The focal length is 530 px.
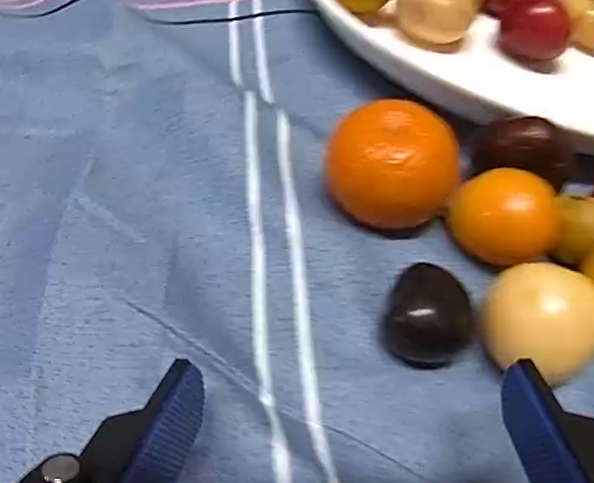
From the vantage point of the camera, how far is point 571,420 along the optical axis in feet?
0.279

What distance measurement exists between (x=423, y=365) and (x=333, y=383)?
0.094ft

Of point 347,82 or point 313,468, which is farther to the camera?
point 347,82

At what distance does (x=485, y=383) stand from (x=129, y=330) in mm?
109

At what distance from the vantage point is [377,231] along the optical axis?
0.181 meters

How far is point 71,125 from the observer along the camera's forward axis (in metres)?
0.204

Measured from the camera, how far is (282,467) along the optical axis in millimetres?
129

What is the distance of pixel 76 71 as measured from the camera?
21.7 centimetres

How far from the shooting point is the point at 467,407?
146mm

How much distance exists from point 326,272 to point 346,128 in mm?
48

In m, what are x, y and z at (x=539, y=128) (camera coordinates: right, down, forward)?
(0.089, -0.042, 0.174)

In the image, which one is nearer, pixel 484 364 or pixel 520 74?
pixel 484 364

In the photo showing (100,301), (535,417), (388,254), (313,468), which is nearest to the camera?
(535,417)

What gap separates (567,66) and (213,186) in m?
0.218

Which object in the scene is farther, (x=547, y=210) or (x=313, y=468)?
(x=547, y=210)

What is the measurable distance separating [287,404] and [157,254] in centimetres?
6.4

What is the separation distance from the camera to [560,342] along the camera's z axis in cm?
13.5

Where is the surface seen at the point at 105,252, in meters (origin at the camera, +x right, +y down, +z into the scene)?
(-0.063, 0.004, 0.164)

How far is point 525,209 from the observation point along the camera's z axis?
161 millimetres

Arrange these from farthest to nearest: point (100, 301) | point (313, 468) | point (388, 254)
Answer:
1. point (388, 254)
2. point (100, 301)
3. point (313, 468)

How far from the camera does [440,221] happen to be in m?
0.187

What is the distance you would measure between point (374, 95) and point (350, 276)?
10.1 centimetres

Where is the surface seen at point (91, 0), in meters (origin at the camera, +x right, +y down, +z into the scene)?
(-0.115, -0.129, 0.249)
